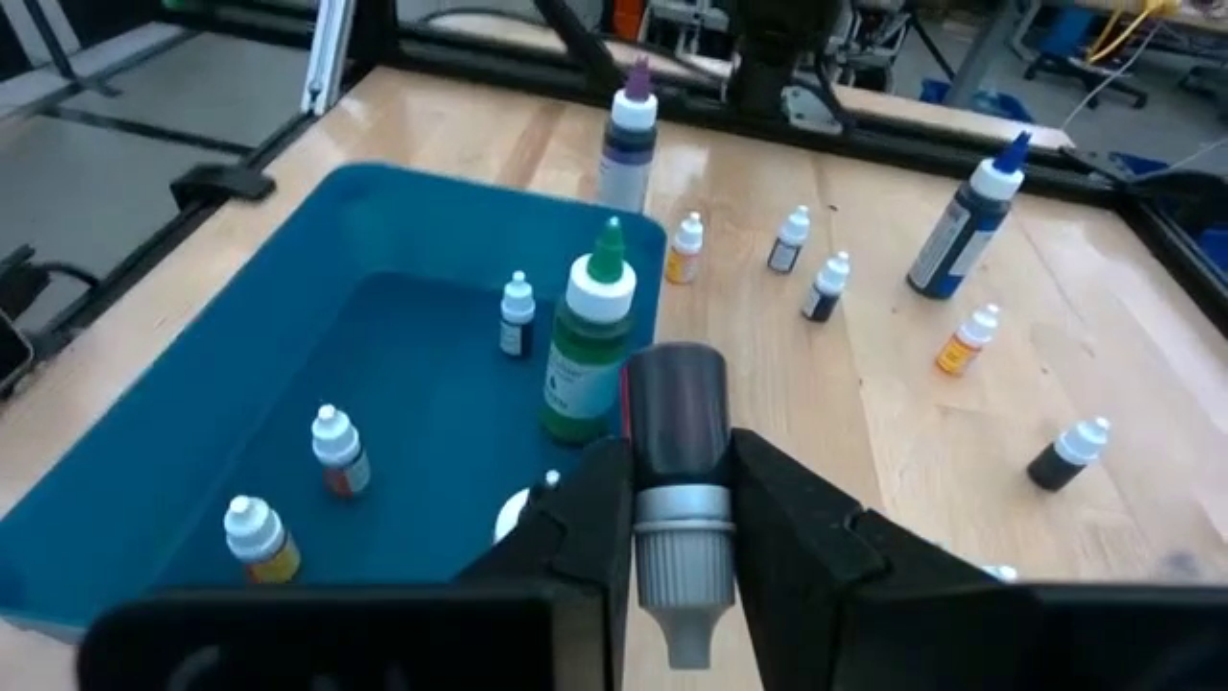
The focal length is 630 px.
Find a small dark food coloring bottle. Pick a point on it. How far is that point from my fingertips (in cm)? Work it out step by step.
Where the fingertips would meet: pixel (679, 456), depth ≈ 10.9 cm
Small dark food coloring bottle: pixel (1071, 452), depth ≈ 31.7 cm
Forward = object depth - fingertip depth = 31.7 - 10.9 = 20.8 cm
Right of the fingertips ≈ 22.2 cm
Down from the fingertips ≈ 3.4 cm
Distance = √(forward² + right² + down²) = √(20.8² + 22.2² + 3.4²) = 30.6 cm
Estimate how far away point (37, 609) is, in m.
0.187
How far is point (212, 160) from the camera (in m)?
2.003
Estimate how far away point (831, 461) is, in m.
0.327
